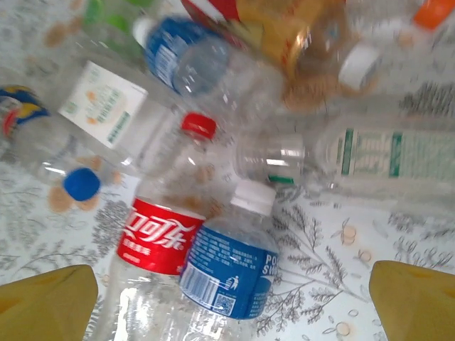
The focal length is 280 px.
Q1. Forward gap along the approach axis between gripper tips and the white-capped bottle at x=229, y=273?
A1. 6.0 cm

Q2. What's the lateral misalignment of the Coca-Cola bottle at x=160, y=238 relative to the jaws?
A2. left: 5.0 cm

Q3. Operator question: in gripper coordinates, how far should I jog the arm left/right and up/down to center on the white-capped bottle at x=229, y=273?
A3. left: 0.1 cm, down: 6.0 cm

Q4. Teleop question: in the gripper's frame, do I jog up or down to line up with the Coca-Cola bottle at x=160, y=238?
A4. down

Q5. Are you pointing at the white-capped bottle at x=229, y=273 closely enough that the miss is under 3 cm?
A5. nope

